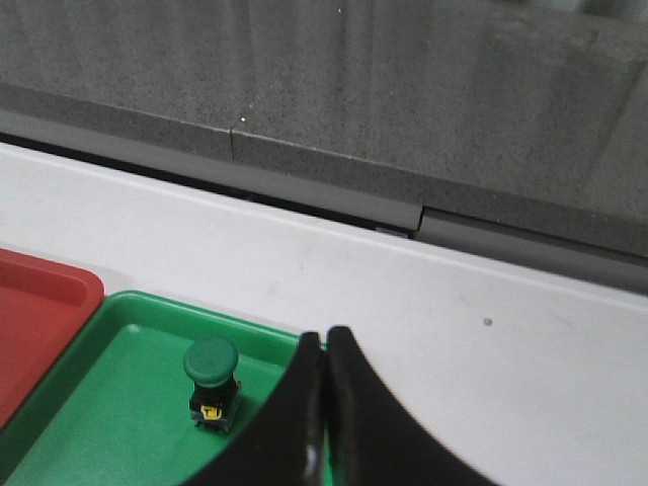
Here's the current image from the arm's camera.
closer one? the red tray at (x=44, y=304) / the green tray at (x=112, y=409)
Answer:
the green tray
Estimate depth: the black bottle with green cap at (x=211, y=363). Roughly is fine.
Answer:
36 centimetres
